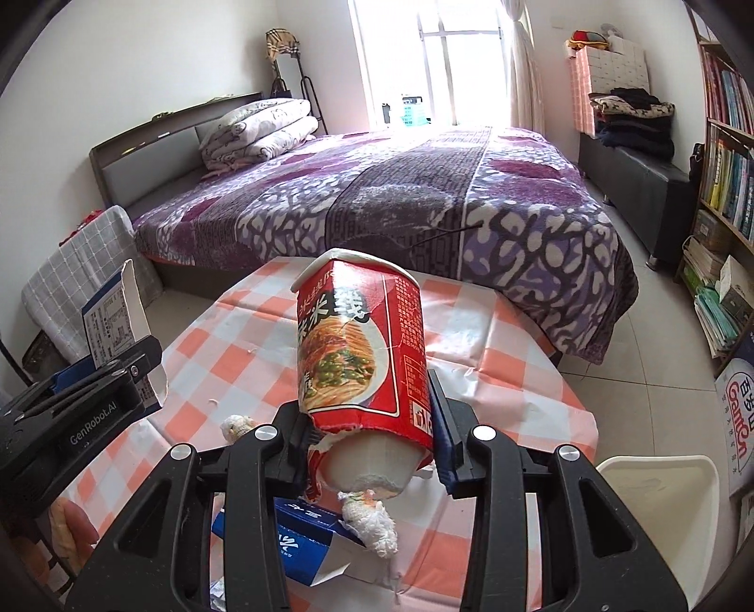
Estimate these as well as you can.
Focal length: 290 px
* **the noodle cup grasp width:** 1.7 inches.
* **camera range to the noodle cup:** 3.5 inches.
